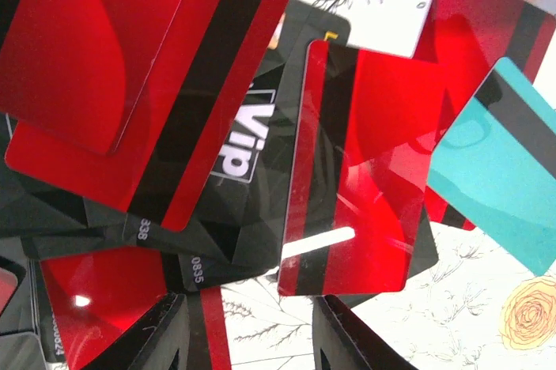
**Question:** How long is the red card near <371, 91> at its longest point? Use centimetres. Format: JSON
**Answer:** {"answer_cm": 8.5}

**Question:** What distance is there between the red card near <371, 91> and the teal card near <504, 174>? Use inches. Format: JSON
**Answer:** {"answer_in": 2.7}

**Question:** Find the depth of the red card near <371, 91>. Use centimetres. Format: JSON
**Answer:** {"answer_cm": 11.4}

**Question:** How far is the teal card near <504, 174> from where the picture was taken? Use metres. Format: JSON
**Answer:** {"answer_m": 0.134}

